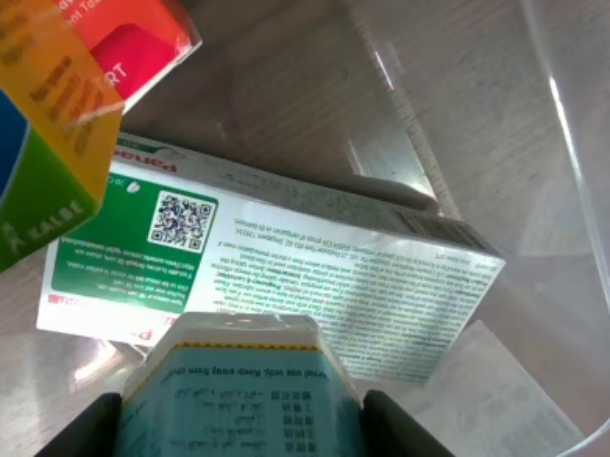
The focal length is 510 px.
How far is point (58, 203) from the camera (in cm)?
5.6
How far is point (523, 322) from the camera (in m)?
0.203
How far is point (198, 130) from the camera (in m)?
0.145
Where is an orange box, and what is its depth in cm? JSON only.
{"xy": [119, 7], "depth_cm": 8.7}
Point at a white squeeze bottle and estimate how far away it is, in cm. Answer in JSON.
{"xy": [241, 446], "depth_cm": 6.8}
